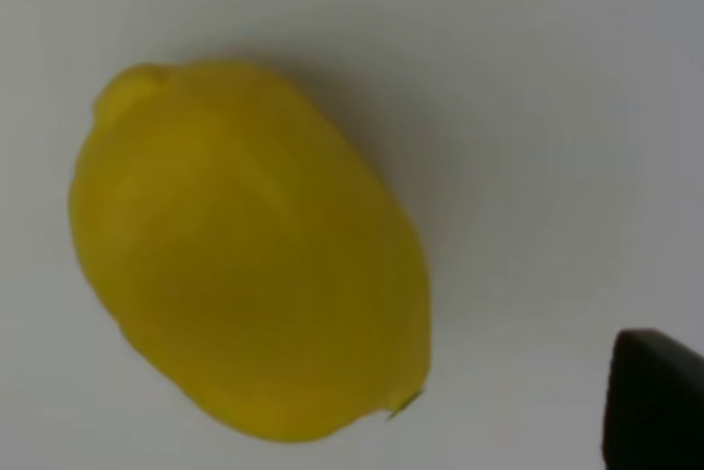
- distance, fingertips to the lemon: 1.9 inches.
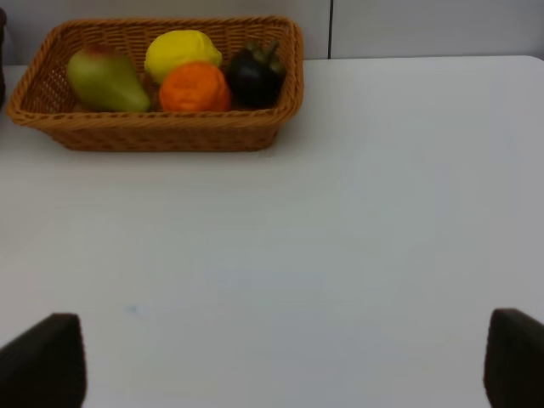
- distance, fingertips to the fruit basket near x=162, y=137: 17.3 inches.
